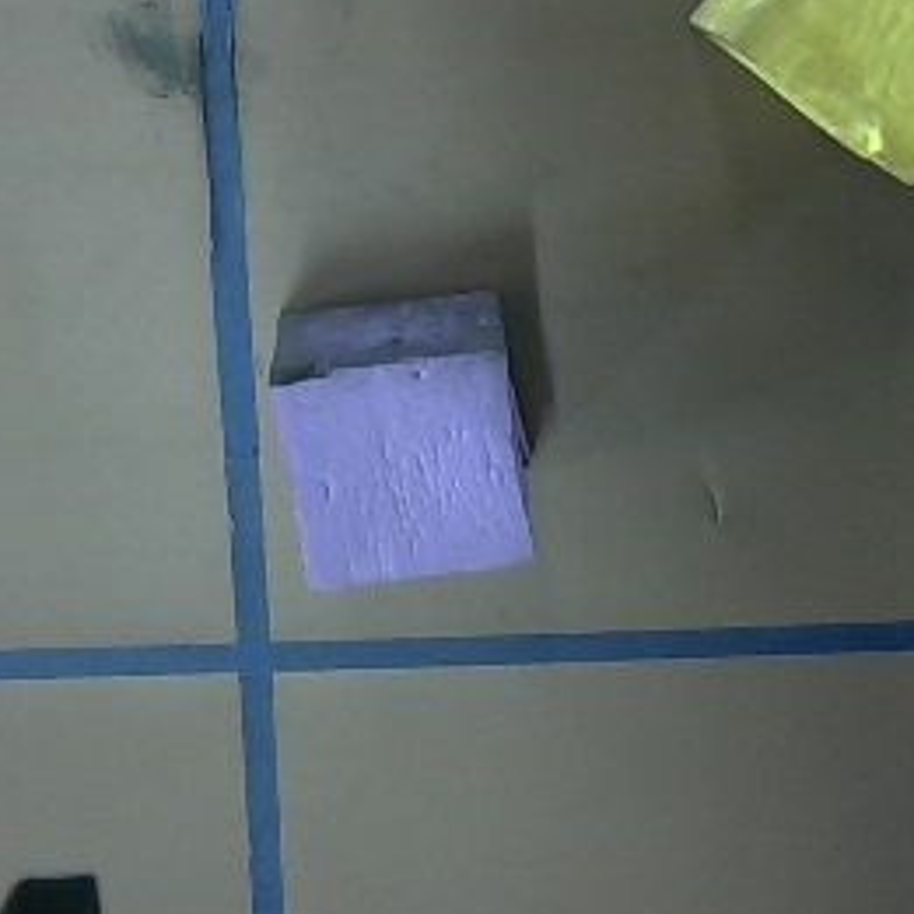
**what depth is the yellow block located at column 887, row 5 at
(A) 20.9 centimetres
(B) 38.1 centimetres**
B

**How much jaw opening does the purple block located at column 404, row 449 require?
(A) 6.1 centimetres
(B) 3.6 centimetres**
A

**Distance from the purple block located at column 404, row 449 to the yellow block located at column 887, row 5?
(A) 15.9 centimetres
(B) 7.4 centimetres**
A

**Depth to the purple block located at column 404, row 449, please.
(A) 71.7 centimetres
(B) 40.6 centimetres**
B

